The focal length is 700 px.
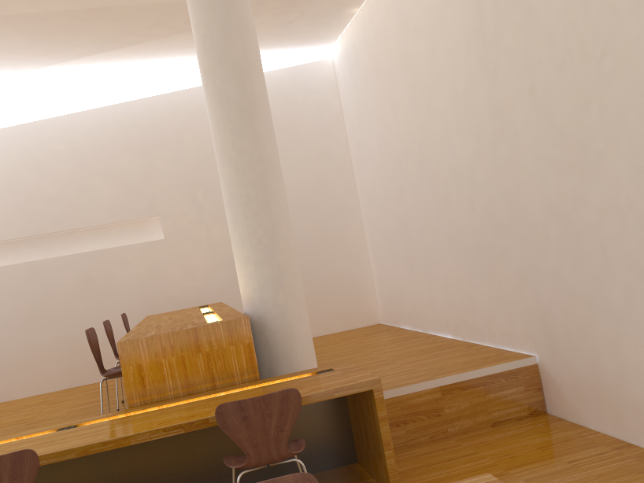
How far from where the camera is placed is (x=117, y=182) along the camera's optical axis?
24.9 ft

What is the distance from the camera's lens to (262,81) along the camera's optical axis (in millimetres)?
4760

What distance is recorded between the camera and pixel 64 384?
24.1 ft

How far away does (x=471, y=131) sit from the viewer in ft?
15.9

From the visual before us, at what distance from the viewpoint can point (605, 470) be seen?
3.28 metres

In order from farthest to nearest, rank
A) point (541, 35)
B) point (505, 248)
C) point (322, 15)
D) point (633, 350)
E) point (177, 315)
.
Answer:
point (322, 15) → point (177, 315) → point (505, 248) → point (541, 35) → point (633, 350)

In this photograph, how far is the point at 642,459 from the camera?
10.9 feet

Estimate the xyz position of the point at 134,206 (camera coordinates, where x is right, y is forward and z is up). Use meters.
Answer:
(-2.02, 7.60, 0.38)

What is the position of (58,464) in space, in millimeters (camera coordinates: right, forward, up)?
(-1439, 3834, -1221)

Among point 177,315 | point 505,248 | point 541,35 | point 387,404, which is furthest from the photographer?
point 177,315

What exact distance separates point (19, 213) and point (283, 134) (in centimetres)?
293

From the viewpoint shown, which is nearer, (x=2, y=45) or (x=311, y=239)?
(x=2, y=45)

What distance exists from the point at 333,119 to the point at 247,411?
5463mm

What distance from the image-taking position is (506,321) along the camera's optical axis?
4812mm

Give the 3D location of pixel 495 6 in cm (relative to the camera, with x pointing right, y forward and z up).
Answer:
(105, 423, 142)

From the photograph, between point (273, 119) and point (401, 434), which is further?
point (273, 119)

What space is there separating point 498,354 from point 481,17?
7.31 feet

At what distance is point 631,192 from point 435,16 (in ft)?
7.91

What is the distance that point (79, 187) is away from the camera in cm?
750

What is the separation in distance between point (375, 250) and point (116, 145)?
119 inches

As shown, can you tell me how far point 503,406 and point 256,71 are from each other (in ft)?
8.94

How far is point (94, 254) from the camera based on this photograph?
7.49 metres

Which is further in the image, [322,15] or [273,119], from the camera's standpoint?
[273,119]
